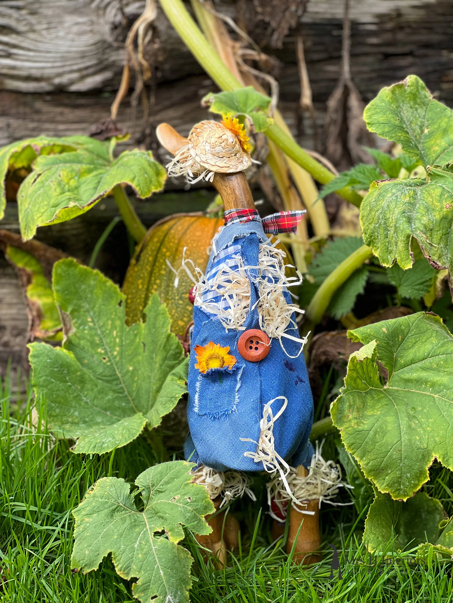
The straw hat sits 69.8 cm from the camera.
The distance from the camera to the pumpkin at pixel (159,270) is 86.9 cm.
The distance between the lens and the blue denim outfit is 67.0 cm.
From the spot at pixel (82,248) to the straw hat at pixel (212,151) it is 37.2 cm.
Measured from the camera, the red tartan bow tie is 71.9 cm away.
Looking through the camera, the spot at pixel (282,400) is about 67.3 cm away.
